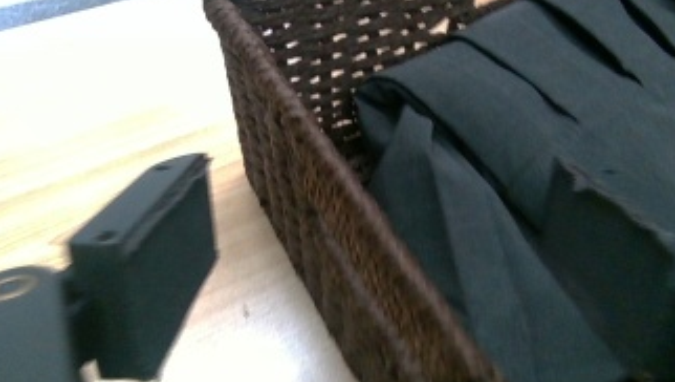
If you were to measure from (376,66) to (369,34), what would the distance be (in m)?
0.022

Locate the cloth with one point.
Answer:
[558, 126]

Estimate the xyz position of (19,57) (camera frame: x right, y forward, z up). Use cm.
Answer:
(-23.1, 33.5, 9.7)

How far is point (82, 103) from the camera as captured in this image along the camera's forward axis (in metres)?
0.311

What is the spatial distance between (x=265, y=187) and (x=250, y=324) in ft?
0.230

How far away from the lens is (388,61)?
292 millimetres

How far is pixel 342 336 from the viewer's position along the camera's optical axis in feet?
0.686

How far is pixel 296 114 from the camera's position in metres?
0.157

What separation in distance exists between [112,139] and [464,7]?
24.3cm

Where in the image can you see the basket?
(325, 221)

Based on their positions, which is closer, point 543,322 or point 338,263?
point 338,263

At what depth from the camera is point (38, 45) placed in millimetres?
344

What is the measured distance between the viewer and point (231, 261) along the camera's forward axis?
250 mm

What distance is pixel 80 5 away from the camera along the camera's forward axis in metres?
1.359

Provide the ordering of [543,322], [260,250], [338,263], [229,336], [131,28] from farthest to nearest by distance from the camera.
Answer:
[131,28], [260,250], [229,336], [543,322], [338,263]

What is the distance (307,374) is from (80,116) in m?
0.225

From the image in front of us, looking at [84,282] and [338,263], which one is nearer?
[84,282]

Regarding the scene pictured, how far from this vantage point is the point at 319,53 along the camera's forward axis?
26.4 cm

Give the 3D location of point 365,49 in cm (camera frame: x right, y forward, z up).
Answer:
(1.8, 27.8, 8.7)
